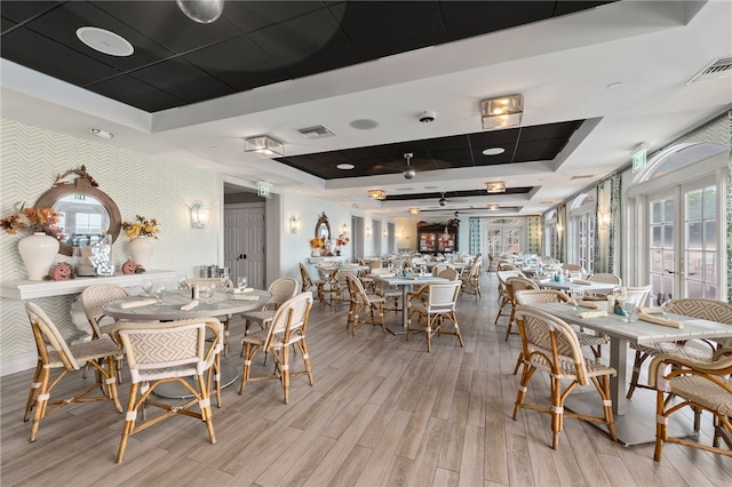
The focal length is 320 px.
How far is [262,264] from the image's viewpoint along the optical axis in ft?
25.9

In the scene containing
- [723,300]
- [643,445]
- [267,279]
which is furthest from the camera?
[267,279]

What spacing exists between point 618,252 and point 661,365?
5.01 meters

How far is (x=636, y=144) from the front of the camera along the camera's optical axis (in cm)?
431

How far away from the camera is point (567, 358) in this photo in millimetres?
2252

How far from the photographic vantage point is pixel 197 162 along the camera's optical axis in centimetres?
525

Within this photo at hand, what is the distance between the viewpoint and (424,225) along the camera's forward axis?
1686cm

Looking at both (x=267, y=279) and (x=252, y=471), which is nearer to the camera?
(x=252, y=471)

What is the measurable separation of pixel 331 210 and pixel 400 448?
8369 mm

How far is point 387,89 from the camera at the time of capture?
276cm

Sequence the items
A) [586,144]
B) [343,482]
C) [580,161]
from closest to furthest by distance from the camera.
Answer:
1. [343,482]
2. [586,144]
3. [580,161]

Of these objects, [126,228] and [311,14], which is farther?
[126,228]

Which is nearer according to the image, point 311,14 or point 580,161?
point 311,14

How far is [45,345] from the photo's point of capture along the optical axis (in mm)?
2301

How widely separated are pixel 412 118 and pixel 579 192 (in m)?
7.12

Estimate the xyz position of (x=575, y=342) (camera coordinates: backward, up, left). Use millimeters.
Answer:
(-2104, -654, -1388)

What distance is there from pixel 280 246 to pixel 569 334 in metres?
6.45

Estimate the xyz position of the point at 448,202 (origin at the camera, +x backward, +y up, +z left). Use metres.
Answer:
(-10.76, 1.37, -2.80)

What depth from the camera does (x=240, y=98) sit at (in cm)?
334

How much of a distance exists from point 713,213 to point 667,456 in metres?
3.26

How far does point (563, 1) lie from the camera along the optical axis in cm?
205

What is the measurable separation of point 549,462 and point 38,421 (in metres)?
3.43

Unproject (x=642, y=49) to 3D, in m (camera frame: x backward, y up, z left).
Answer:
(-2.18, 1.33, -1.89)
